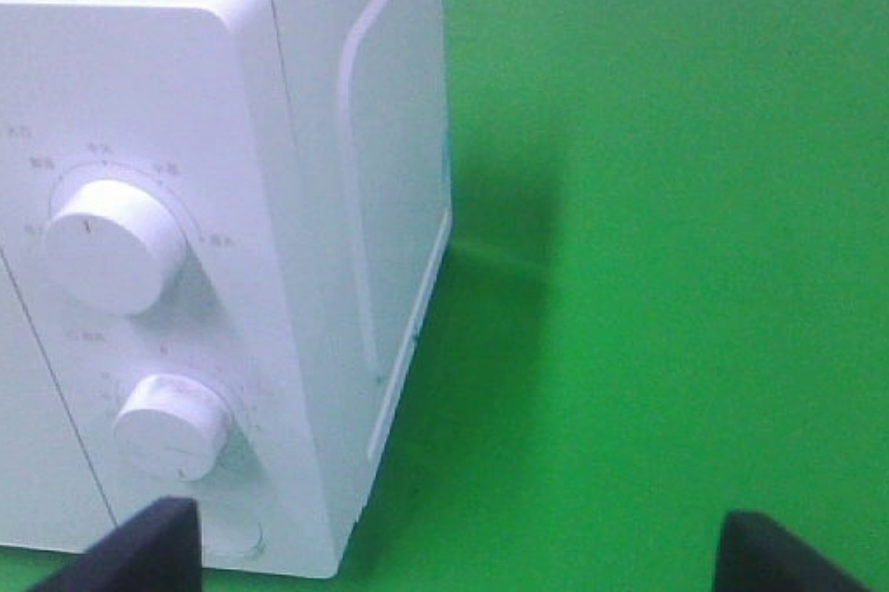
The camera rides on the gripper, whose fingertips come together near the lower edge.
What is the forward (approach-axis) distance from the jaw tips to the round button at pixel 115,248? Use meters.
0.144 m
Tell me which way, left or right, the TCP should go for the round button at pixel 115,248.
left
